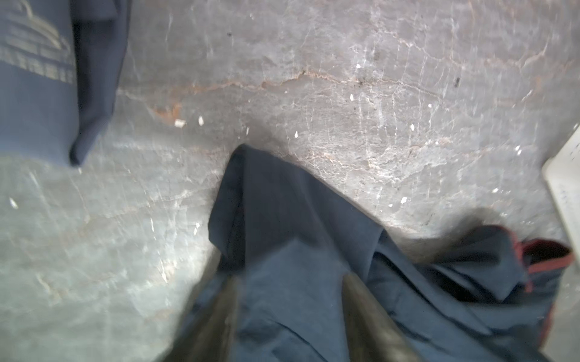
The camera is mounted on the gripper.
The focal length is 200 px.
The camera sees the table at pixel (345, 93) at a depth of 0.172 m.
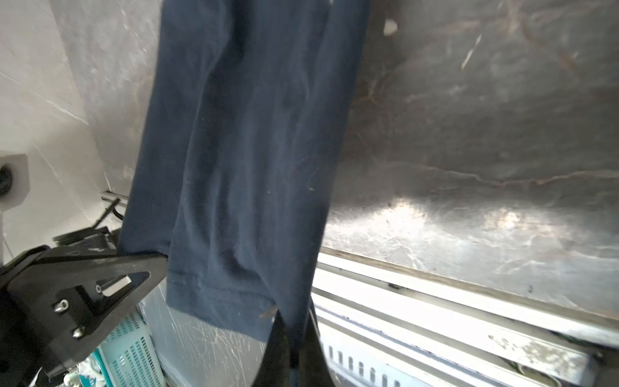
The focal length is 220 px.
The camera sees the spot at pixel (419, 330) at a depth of 0.173 m.
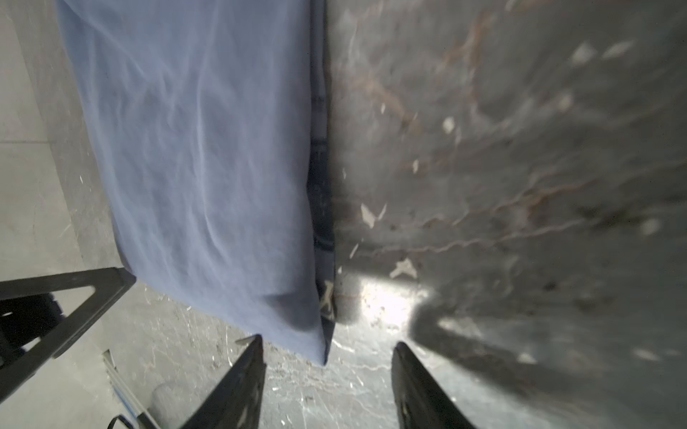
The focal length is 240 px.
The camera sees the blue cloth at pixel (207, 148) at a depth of 0.103 m.
